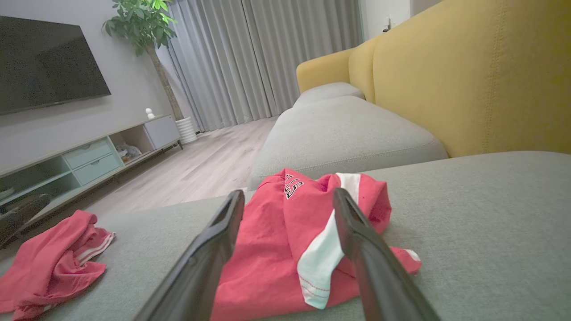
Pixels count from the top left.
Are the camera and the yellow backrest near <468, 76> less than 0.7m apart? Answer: yes
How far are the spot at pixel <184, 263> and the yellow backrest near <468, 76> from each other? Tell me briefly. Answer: Somewhere around 0.640m.
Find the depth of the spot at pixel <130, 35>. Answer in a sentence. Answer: It's 2.645m away.
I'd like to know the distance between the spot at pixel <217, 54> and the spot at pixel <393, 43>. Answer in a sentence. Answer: I get 3.221m.
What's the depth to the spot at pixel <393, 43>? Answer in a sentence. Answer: I'd say 0.947m.
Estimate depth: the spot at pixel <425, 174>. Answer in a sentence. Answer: The depth is 0.349m.
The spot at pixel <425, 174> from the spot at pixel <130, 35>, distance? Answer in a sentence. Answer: The distance is about 3.623m.
